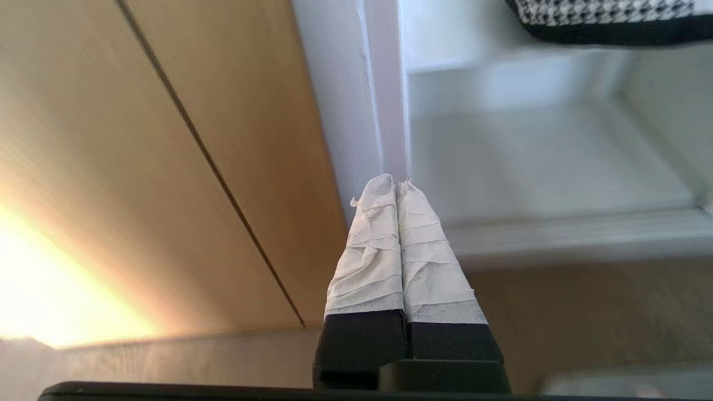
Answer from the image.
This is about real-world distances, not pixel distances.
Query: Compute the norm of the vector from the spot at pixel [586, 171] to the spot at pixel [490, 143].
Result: Roughly 28 centimeters.
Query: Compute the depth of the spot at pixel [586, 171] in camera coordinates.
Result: I'd say 102 centimeters.
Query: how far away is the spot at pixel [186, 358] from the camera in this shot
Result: Looks like 88 centimeters.
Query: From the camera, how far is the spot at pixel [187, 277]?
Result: Looks like 70 centimeters.
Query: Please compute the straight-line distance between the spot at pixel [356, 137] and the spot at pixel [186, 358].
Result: I get 69 centimeters.
